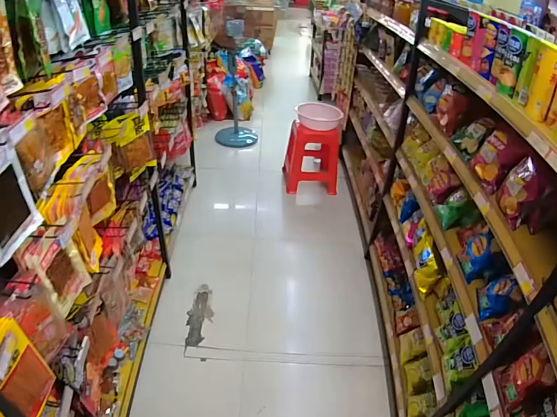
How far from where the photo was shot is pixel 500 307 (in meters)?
0.97

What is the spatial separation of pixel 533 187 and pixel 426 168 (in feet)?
2.29

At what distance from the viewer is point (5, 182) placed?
2.283ft

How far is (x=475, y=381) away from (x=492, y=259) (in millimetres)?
390

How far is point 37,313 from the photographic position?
0.75m

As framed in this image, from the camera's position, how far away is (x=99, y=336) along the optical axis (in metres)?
1.12

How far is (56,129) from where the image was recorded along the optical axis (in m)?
0.95

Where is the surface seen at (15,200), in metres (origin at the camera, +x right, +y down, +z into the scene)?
(-0.588, -0.038, 0.730)

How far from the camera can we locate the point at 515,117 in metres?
0.89

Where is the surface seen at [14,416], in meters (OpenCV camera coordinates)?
(-0.545, 0.422, 0.578)

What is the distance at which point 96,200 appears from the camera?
3.872 ft

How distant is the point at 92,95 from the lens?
1.21 metres

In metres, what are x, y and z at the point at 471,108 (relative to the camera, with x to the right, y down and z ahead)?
(0.702, -0.381, 1.251)

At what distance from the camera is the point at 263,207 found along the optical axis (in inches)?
107.09
